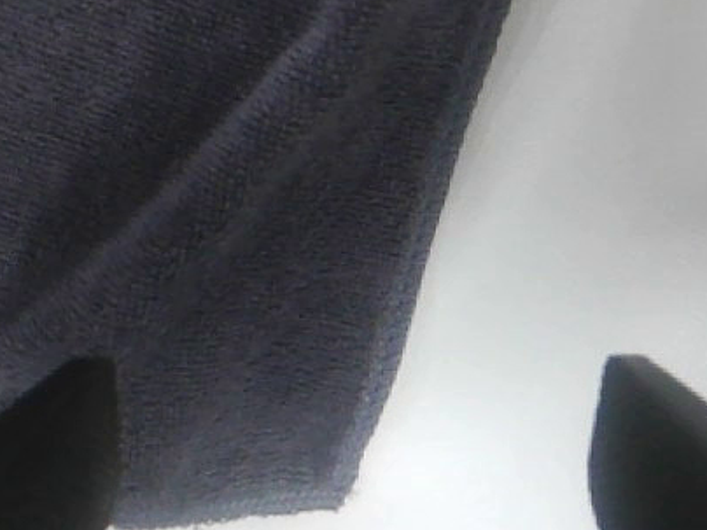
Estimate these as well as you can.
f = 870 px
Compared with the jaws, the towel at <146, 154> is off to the left.
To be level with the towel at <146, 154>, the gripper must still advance 5.6 cm.
